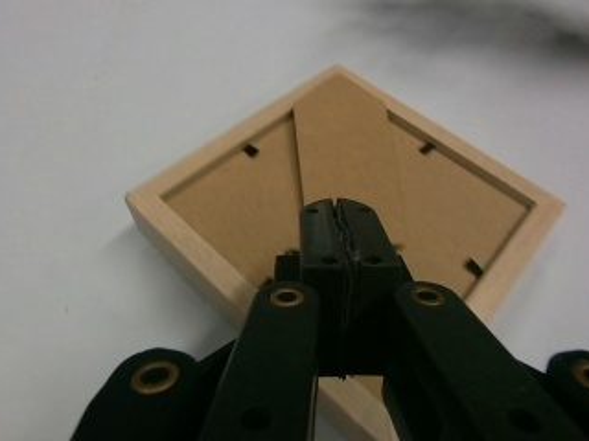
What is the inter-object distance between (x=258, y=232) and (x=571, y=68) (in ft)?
0.869

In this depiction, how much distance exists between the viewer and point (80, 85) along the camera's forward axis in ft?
0.719

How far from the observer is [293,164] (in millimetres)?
162

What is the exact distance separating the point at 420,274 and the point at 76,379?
12.5 centimetres

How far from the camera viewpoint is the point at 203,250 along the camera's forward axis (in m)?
0.134

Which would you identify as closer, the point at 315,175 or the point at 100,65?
the point at 315,175

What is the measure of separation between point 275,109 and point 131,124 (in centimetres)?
8.2

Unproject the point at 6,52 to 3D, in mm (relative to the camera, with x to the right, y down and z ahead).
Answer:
(-168, -98, 230)

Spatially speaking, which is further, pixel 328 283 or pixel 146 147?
pixel 146 147

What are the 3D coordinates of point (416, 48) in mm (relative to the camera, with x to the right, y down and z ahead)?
(83, -116, 268)

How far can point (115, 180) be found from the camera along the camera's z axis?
7.27 inches

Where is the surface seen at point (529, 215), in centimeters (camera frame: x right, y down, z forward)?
(9.0, -0.2, 15.3)

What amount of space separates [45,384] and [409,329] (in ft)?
0.431

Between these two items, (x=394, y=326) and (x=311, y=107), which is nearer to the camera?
(x=394, y=326)

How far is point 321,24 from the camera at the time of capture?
0.273m

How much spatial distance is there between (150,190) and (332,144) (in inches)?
2.90

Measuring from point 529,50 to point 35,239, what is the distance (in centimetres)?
32.4

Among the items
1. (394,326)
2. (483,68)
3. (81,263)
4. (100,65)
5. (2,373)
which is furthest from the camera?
(483,68)

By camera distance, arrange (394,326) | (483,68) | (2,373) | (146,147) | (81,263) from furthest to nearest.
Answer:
(483,68) > (146,147) > (81,263) > (2,373) > (394,326)

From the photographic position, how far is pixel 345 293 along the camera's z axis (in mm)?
76

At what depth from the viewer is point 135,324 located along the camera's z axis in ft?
0.488

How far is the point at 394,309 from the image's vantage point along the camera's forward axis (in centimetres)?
7.0

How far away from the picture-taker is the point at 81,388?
135 millimetres
